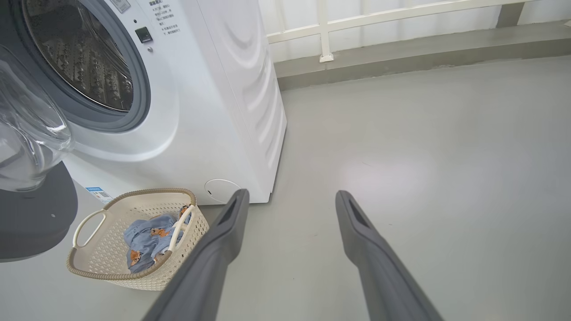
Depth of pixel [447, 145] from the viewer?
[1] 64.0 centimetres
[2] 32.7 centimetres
[1]
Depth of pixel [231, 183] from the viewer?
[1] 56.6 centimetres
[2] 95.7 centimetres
[1]
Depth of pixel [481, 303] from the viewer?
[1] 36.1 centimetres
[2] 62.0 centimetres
[1]
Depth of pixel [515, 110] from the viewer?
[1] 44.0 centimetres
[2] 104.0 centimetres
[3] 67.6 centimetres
[3]
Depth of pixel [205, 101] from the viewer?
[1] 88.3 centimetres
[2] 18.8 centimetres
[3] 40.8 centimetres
[3]
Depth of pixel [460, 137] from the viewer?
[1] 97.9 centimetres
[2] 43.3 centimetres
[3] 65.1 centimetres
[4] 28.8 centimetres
[3]
